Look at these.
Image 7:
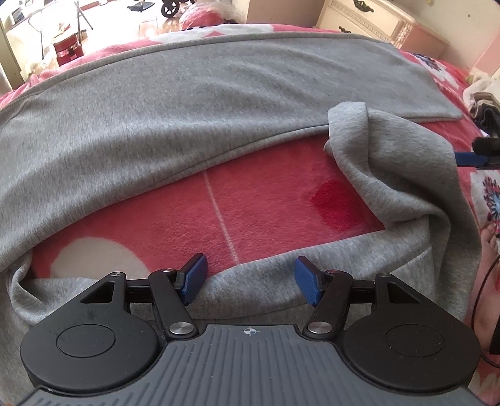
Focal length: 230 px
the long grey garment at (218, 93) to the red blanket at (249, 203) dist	111 millimeters.
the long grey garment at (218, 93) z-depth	199 millimeters.
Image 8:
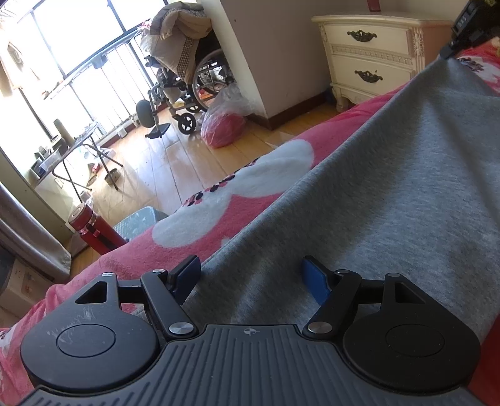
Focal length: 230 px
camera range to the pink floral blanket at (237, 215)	208 millimeters.
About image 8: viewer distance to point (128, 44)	1864 millimeters.
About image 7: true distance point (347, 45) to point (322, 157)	266 millimeters.
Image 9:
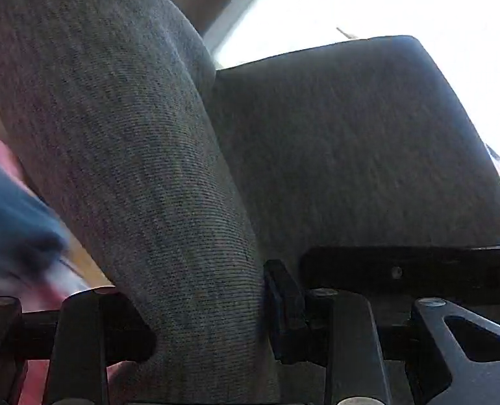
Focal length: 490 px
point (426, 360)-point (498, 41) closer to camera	Point (426, 360).
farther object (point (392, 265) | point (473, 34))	Point (473, 34).
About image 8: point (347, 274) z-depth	97 millimeters.
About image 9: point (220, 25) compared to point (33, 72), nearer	Point (33, 72).
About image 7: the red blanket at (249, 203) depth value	167 millimeters.
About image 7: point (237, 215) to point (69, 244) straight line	124 millimeters.
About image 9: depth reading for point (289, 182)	183 millimeters.
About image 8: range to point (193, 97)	1404 millimeters.
